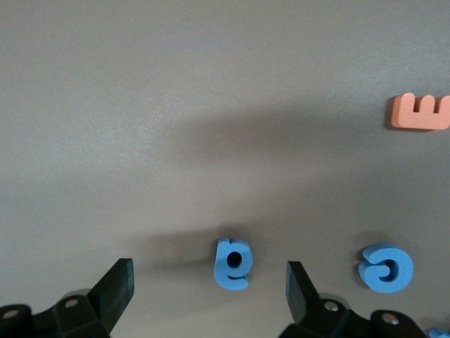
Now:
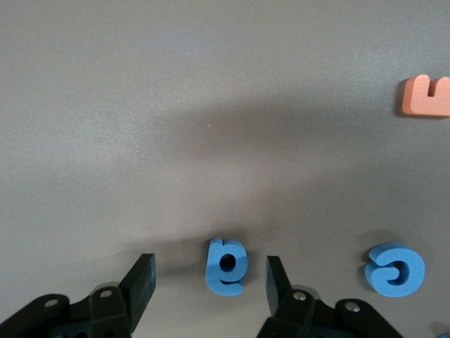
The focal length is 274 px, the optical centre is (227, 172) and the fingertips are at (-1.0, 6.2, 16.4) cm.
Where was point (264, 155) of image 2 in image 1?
[268, 163]
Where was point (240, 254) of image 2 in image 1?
[246, 252]
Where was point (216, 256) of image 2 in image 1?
[224, 254]
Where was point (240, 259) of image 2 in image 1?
[245, 257]
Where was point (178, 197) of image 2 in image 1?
[190, 200]
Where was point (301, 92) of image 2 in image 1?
[301, 107]
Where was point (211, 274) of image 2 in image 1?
[219, 270]
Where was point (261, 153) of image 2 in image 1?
[265, 161]
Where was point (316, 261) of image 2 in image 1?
[315, 259]
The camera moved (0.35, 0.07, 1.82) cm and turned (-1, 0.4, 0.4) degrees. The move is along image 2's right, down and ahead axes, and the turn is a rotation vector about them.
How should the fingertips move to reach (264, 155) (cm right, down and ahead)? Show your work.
In image 1: (268, 163)
Lens distortion: small
Without the rotation = (268, 163) rotated by (1, -0.4, -0.4) degrees = (266, 158)
Shift in y = 158 - 155 = 3 px, too small to triangulate
Estimated depth ≈ 15.7 cm
Right of the camera = (x - centre x) · depth / focal length = (264 - 227) · 15.7 / 274 = 2.1 cm
Down from the camera = (y - centre y) · depth / focal length = (155 - 172) · 15.7 / 274 = -1.0 cm
Offset = (right, down, depth) - fingertips = (2.1, -1.0, 15.7) - (-1.0, 6.2, 16.4) = (3.1, -7.2, -0.7) cm
Between the fingers? no
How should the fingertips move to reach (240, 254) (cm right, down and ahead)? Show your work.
In image 1: (246, 252)
Lens distortion: small
Without the rotation = (246, 252) rotated by (1, -0.4, -0.4) degrees = (245, 247)
Shift in y = 247 - 254 = -7 px, too small to triangulate
Estimated depth ≈ 15.7 cm
Right of the camera = (x - centre x) · depth / focal length = (240 - 227) · 15.7 / 274 = 0.7 cm
Down from the camera = (y - centre y) · depth / focal length = (254 - 172) · 15.7 / 274 = 4.7 cm
Offset = (right, down, depth) - fingertips = (0.7, 4.7, 15.7) - (-1.0, 6.2, 16.4) = (1.7, -1.5, -0.7) cm
Between the fingers? maybe
